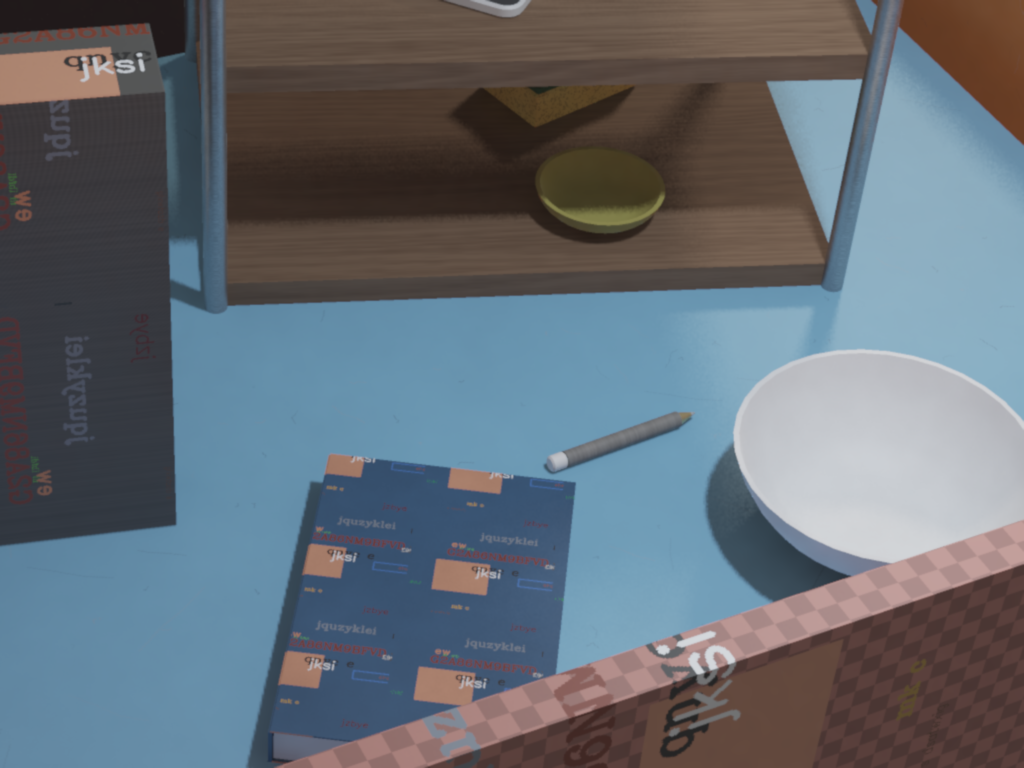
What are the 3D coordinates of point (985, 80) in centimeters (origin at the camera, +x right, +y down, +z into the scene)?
(33.8, -21.6, 171.7)

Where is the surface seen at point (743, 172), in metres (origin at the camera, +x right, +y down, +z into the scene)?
(0.149, -0.136, 1.546)

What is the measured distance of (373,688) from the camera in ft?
3.91

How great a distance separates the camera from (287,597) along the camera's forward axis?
126.4 centimetres

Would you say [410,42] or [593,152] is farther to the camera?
[593,152]

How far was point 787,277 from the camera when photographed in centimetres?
148.5

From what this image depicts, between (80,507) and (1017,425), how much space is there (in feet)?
1.68

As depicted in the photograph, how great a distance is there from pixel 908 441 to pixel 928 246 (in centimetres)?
20.6

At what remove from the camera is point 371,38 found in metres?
1.35

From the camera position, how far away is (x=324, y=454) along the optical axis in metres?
1.35

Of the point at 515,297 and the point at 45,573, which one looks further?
the point at 515,297

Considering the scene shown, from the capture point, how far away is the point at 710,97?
5.271 ft

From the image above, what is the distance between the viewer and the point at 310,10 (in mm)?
1371

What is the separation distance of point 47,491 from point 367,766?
1.576ft

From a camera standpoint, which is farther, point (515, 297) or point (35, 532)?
point (515, 297)

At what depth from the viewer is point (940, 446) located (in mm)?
1362

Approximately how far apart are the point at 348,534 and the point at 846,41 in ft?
1.35

